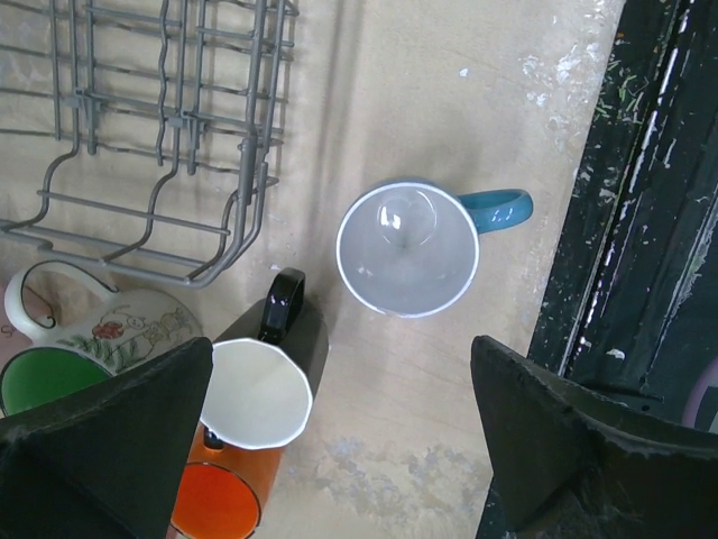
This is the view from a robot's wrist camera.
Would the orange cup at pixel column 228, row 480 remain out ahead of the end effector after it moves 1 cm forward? Yep
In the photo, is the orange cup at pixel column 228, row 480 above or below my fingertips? Below
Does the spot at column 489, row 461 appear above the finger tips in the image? Nope
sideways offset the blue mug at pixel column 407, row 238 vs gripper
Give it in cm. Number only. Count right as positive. +4.4
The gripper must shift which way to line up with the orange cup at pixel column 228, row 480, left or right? left
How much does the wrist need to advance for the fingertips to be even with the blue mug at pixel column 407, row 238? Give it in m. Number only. 0.177
